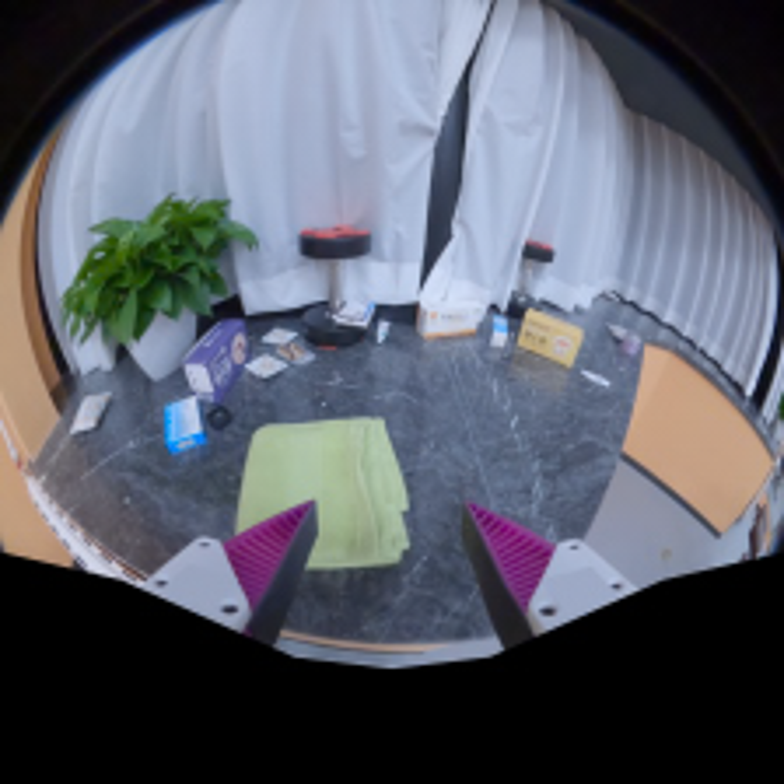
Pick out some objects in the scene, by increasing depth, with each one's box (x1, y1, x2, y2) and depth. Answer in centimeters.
1. green folded towel: [238, 420, 410, 570], 40.5 cm
2. blue and white box: [164, 396, 206, 455], 43.2 cm
3. purple box: [182, 318, 248, 402], 50.5 cm
4. black and red stool: [301, 224, 371, 346], 56.7 cm
5. white packet: [245, 354, 287, 378], 62.9 cm
6. white packet: [262, 329, 298, 346], 72.6 cm
7. yellow box: [518, 308, 584, 368], 74.7 cm
8. white and orange box: [416, 301, 486, 340], 76.4 cm
9. black and red stool: [508, 242, 556, 318], 82.6 cm

